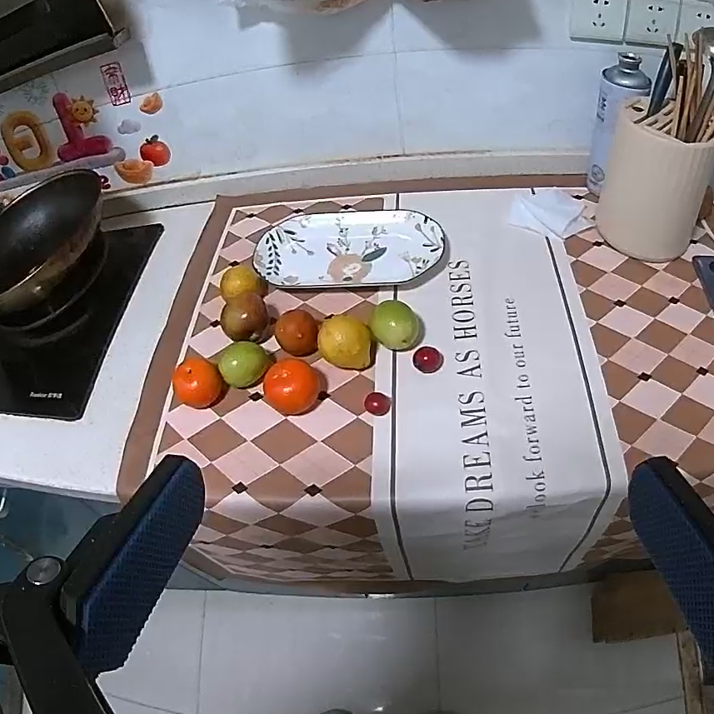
Would it be wrong to say the black wok is in the right half of the picture?
Yes.
Using pixel coordinates with the origin at the top-left corner, does the brownish fruit near (295, 331) have a smaller x value than the black wok?
No.
